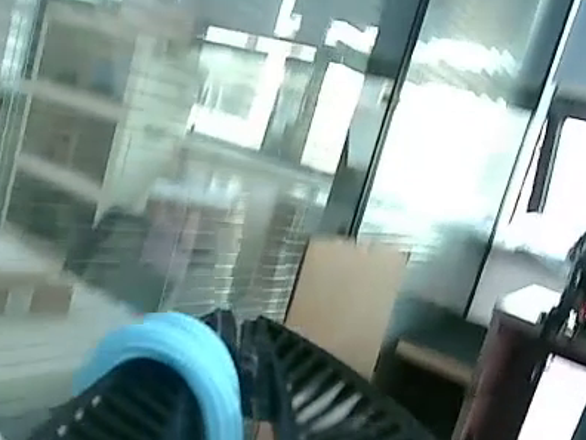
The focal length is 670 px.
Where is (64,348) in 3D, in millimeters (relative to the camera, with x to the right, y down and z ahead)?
(-308, 174, 891)

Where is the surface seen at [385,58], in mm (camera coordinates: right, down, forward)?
(181, -316, 1318)

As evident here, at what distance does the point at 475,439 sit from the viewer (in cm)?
126.3

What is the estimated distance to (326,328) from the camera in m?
1.383

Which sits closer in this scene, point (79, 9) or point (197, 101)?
point (79, 9)

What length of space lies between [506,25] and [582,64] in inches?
25.36

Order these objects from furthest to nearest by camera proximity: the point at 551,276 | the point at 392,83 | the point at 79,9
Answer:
the point at 551,276, the point at 392,83, the point at 79,9

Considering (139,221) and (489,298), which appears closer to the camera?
(139,221)

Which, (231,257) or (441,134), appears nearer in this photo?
(231,257)

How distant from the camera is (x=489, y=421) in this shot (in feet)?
4.170

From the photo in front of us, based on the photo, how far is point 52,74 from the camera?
0.748 m

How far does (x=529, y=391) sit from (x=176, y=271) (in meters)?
0.763

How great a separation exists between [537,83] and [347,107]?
110.8cm

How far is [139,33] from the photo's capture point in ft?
2.715

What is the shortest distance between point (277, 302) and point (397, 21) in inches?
23.41

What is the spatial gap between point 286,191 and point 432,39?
1.752 feet

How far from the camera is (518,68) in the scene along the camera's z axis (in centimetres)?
193.3

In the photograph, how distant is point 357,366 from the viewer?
1.581 m

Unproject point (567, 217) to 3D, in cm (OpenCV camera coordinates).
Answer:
(93.9, -1.0, 231.4)

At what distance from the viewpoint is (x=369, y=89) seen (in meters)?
1.305

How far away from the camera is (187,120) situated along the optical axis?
939mm

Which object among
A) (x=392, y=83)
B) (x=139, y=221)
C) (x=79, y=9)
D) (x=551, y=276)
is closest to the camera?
(x=79, y=9)
